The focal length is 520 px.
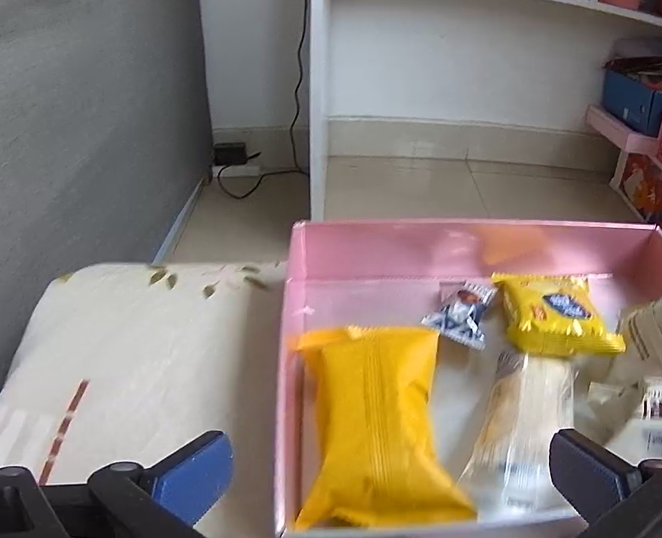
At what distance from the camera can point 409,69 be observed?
1.053m

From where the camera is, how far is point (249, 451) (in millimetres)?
233

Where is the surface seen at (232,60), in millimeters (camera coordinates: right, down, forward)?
(-209, -427, 991)

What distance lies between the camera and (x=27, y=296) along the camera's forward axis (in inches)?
16.86

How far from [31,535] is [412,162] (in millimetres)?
1144

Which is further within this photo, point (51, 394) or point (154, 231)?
point (154, 231)

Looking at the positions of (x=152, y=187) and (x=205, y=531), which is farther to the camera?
(x=152, y=187)

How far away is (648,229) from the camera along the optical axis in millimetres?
306

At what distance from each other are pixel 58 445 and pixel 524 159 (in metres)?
1.160

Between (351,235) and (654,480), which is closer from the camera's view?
(654,480)

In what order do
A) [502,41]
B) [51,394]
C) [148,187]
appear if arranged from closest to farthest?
[51,394], [148,187], [502,41]

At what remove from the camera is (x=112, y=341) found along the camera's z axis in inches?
11.44

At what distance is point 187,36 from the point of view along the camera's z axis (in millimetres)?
819

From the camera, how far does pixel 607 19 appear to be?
0.930 m

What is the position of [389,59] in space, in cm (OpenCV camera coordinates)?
(11.5, -45.0, 103.9)

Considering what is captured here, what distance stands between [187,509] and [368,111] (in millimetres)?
1103

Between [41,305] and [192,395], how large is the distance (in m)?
0.152

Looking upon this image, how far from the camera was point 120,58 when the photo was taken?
0.579 meters

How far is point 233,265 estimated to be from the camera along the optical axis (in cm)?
34.6

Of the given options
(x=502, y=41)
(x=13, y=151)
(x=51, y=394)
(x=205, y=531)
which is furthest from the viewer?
(x=502, y=41)

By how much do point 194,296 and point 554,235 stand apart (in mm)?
233

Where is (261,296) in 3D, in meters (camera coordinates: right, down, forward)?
(-0.043, 0.016, 0.319)

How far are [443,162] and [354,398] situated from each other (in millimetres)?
1016
